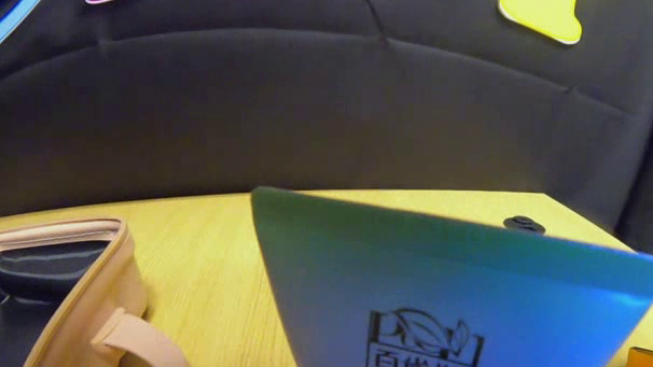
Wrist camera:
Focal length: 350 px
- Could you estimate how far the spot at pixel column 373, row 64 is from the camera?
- About 39.4 cm.
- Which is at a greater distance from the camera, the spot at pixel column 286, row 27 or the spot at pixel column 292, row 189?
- The spot at pixel column 292, row 189.
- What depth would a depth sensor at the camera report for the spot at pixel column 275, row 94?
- About 40.2 cm.
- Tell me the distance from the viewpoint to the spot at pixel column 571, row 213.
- About 44.0 cm.
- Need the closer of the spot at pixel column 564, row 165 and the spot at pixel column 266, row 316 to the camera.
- The spot at pixel column 266, row 316.
